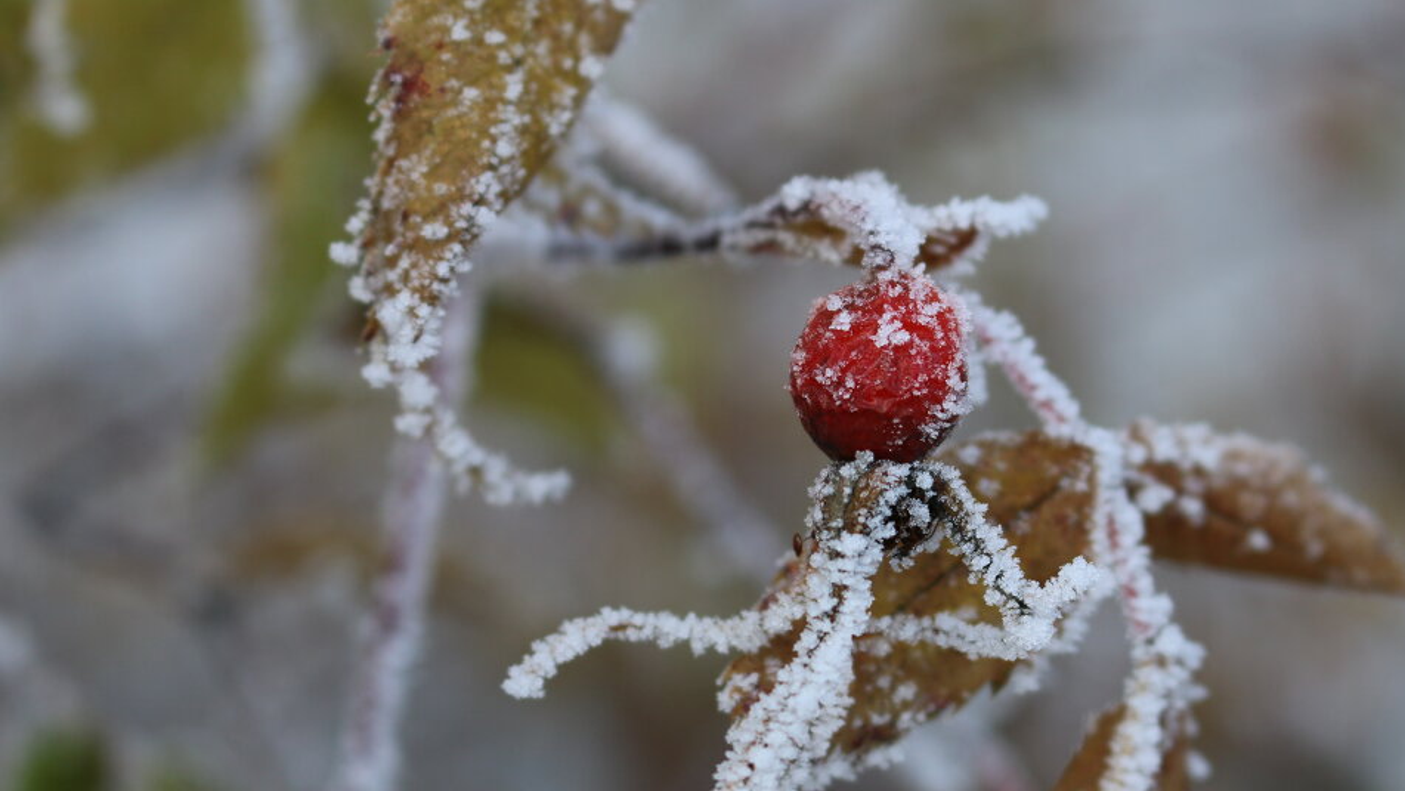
the red berry at x=881, y=368 distance to camera ... 109mm
